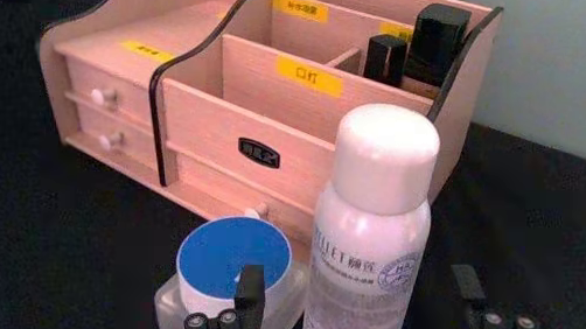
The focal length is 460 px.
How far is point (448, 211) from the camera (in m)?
0.344
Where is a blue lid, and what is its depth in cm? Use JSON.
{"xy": [228, 244], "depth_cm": 22.6}
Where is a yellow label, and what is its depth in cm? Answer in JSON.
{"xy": [295, 70], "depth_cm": 30.3}
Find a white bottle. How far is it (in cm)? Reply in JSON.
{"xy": [370, 233], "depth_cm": 15.8}
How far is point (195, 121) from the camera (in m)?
0.288
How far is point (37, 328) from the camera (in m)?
0.235
